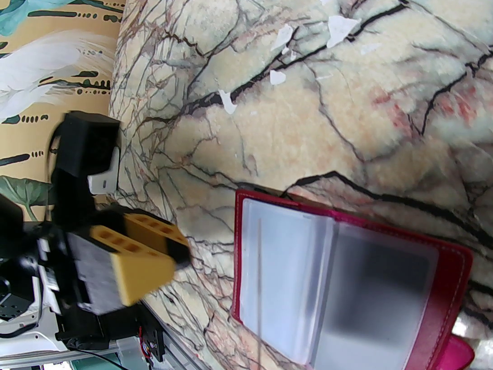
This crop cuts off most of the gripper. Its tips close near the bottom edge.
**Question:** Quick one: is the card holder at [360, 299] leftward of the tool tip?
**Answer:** no

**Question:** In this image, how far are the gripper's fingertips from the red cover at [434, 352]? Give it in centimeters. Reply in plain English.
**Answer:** Measured from the fingertips, the red cover at [434, 352] is 8.0 cm away.

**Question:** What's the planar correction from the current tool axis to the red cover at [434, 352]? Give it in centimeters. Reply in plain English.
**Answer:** The alignment correction needed for the red cover at [434, 352] in gripper coordinates is 7.7 cm right and 2.0 cm down.

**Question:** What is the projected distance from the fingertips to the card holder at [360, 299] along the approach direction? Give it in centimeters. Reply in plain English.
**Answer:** Along the gripper's pointing direction, the card holder at [360, 299] lies ahead of the fingertips by 4.9 cm.

